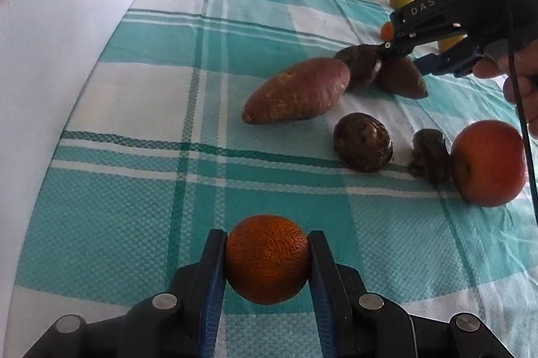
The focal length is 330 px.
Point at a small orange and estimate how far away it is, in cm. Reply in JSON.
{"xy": [267, 250], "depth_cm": 10.2}
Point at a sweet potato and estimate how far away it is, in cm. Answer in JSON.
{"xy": [308, 87], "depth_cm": 20.8}
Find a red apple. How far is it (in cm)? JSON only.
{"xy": [489, 160], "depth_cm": 18.8}
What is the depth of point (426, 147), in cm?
21.1
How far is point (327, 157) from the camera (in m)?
0.214
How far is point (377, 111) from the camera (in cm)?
26.6
